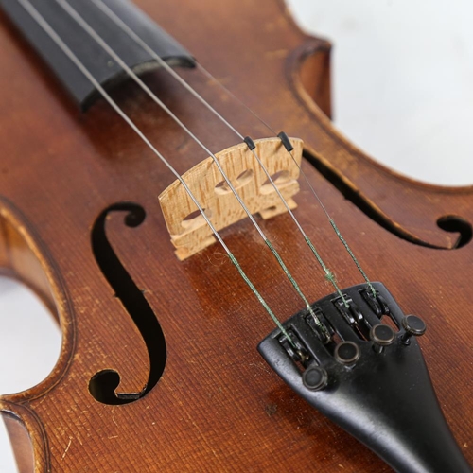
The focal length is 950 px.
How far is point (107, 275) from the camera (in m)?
0.317
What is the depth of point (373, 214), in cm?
32.5
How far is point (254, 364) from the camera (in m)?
0.282
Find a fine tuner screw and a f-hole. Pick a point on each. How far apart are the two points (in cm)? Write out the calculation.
Fine tuner screw: at (412, 327), depth: about 26.1 cm
F-hole: at (131, 305), depth: about 30.7 cm
Offset across the image: about 8.2 cm
Depth offset = 30.7 - 26.1 = 4.6 cm
Straight-line distance = sqrt(offset across the image^2 + depth offset^2) = sqrt(8.2^2 + 4.6^2) = 9.4 cm
